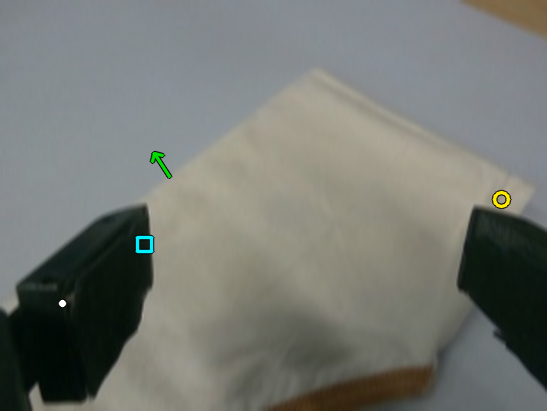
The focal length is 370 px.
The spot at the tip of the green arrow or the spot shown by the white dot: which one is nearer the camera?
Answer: The spot shown by the white dot is closer to the camera.
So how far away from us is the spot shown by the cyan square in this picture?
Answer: Approximately 0.089 meters.
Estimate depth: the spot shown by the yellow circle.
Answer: It's 0.193 meters away.
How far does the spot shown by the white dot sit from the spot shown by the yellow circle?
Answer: It comes to 0.204 meters.
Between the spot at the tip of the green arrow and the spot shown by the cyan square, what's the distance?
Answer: I get 0.151 meters.
